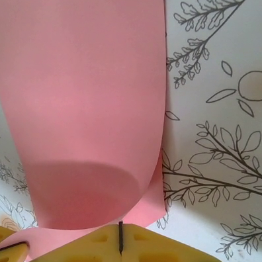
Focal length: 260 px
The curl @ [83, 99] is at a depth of 0.11 metres.
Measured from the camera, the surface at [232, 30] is 0.07 metres away.
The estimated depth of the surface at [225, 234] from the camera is 0.09 metres.
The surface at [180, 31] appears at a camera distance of 0.08 metres.
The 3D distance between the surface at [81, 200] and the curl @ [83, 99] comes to 0.05 metres.
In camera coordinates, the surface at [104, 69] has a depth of 0.10 metres.
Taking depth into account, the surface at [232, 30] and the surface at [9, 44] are 0.10 metres apart.
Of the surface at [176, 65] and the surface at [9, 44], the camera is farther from the surface at [9, 44].
